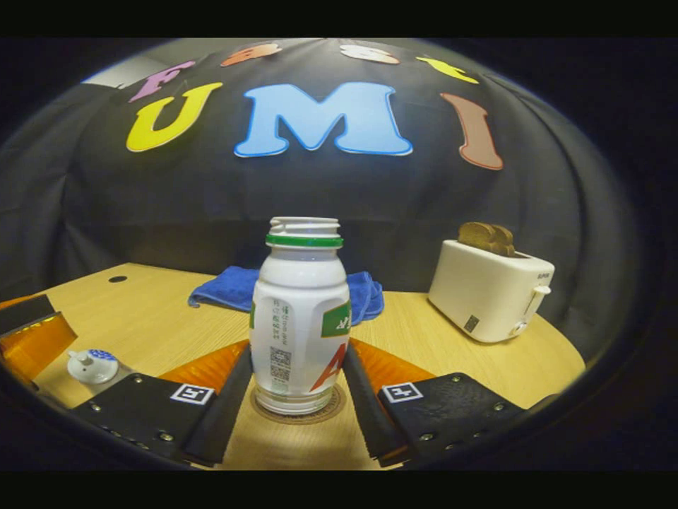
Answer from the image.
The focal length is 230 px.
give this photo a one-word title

bottle

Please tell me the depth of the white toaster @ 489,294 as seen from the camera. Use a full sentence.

The camera depth at the white toaster @ 489,294 is 26 cm.

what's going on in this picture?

a gripper is positioned around an open white plastic bottle on a wooden table, with a toaster holding bread, a blue cloth and colorful letters on a black curtain behind it.

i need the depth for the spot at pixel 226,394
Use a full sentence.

The spot at pixel 226,394 sits 7 cm from the camera.

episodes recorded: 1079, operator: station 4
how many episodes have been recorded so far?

1079 episodes

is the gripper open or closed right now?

partly open, around a bottle

